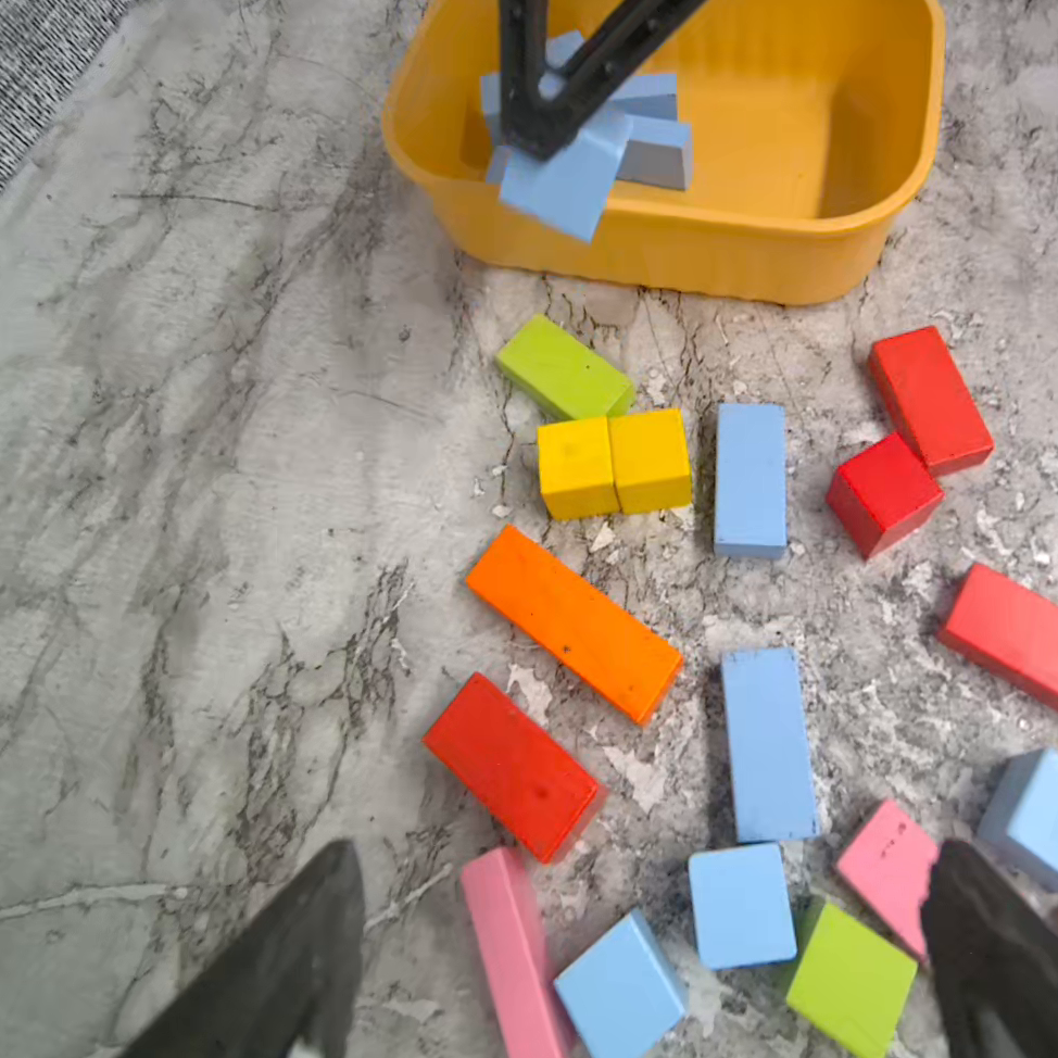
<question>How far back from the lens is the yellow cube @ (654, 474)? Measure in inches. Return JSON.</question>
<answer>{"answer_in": 11.1}</answer>
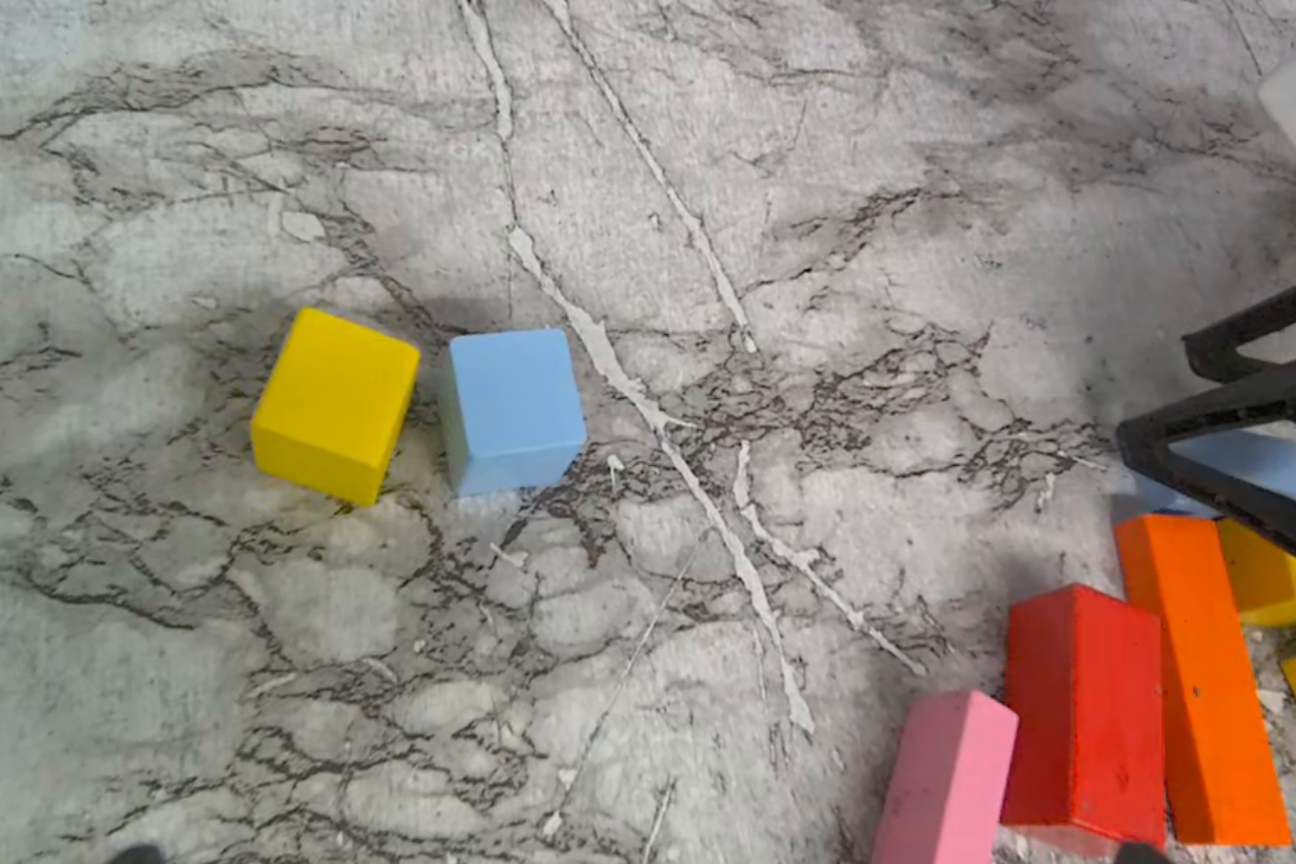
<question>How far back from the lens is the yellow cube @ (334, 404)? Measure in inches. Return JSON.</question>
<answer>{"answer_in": 8.2}</answer>
